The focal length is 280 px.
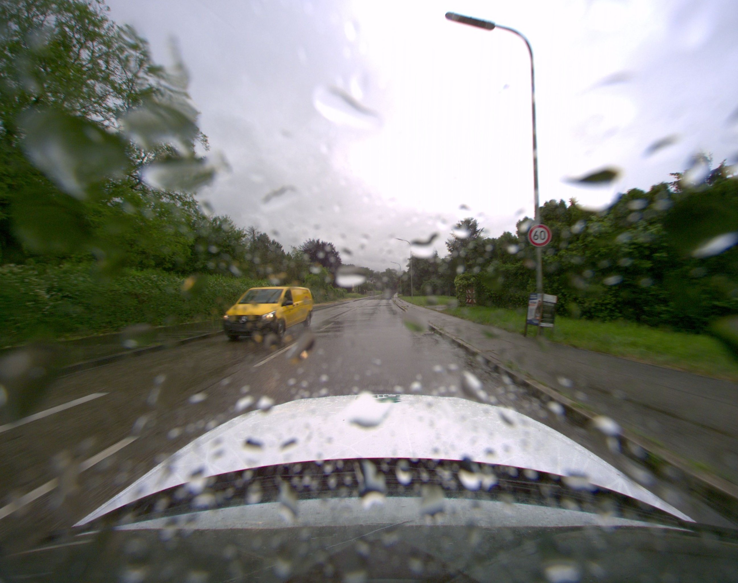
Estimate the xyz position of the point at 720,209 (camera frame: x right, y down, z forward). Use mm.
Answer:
(8821, -2018, 7042)

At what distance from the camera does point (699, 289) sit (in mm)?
6965

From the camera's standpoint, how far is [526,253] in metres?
13.2

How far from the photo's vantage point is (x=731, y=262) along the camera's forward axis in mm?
6930

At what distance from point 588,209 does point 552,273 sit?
2.83 metres

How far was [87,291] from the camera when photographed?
9920mm

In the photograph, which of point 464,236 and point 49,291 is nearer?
point 49,291

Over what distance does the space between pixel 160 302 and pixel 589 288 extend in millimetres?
18005

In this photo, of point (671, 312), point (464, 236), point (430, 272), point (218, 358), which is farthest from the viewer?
point (430, 272)

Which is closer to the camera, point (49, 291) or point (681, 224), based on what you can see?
point (681, 224)

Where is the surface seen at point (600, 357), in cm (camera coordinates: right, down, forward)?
(429, 126, 522)

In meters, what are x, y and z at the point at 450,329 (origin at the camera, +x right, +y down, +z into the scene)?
(2.80, 1.41, 10.06)

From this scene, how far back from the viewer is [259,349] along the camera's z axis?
31.9ft

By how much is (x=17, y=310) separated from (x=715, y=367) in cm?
1600

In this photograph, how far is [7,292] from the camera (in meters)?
7.98

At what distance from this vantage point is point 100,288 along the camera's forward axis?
10.4 m

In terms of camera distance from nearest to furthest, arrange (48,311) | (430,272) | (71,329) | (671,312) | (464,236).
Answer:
1. (671,312)
2. (48,311)
3. (71,329)
4. (464,236)
5. (430,272)

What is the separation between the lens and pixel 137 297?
11.7 metres

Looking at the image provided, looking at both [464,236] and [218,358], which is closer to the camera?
[218,358]

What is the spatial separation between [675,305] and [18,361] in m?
19.0

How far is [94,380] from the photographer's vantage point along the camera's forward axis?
517 centimetres

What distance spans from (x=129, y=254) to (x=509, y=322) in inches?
670

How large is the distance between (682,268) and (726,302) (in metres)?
1.55
